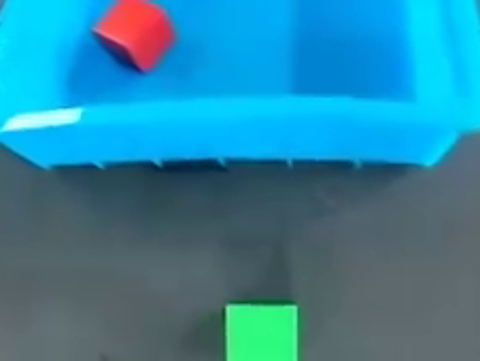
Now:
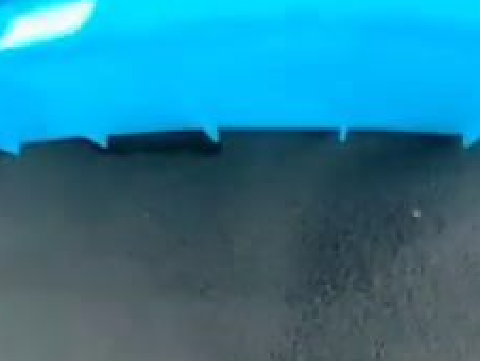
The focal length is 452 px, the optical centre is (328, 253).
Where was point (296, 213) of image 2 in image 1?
[266, 204]
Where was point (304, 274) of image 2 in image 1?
[270, 237]
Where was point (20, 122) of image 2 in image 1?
[115, 151]
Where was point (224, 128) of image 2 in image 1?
[227, 159]
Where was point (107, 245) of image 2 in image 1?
[160, 222]
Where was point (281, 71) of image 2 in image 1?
[256, 132]
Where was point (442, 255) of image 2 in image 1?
[345, 227]
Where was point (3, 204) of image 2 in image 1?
[90, 199]
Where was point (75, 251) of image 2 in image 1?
[140, 226]
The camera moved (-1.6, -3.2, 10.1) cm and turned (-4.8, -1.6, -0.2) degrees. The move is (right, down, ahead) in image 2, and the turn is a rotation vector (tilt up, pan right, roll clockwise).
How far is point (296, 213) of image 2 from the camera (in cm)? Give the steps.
Match in image 1: (266, 204)
Lens distortion: small
With the camera's turn undone = (266, 204) rotated by (4.8, 1.6, 0.2) degrees = (278, 165)
Parallax in y = 165 - 213 = -48 px
Pixels from centre = 165 - 253 = -88 px
Depth = (focal length · move down - pixels from centre · move ahead) / parallax = (452 · (-3.2) - (-88) · 10.1) / (-48) = (-1446.4 - (-888.8)) / (-48) = -557.6 / (-48) = 11.6 cm
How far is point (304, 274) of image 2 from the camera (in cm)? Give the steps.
Match in image 1: (270, 237)
Lens distortion: small
With the camera's turn undone = (270, 237) rotated by (4.8, 1.6, 0.2) degrees = (283, 199)
Parallax in y = 199 - 274 = -75 px
Pixels from centre = 199 - 253 = -54 px
Depth = (focal length · move down - pixels from centre · move ahead) / parallax = (452 · (-3.2) - (-54) · 10.1) / (-75) = (-1446.4 - (-545.4)) / (-75) = -901 / (-75) = 12.0 cm
